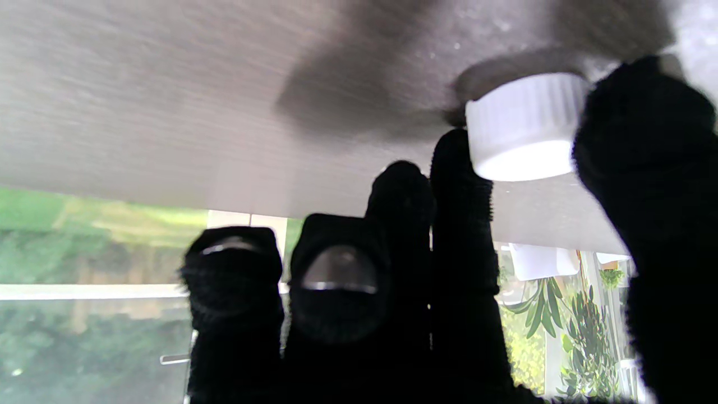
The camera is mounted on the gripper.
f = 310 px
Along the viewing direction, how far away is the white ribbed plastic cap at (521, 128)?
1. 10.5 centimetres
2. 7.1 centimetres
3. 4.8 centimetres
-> 2. 7.1 centimetres
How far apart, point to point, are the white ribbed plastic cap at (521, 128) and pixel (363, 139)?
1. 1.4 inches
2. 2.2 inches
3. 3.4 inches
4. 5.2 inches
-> 2. 2.2 inches
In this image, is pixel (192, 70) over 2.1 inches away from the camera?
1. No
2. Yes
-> 2. Yes
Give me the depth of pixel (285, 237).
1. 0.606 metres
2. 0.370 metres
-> 2. 0.370 metres
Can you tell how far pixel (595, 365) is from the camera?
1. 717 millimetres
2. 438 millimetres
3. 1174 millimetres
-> 1. 717 millimetres
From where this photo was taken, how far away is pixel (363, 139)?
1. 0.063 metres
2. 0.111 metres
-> 2. 0.111 metres
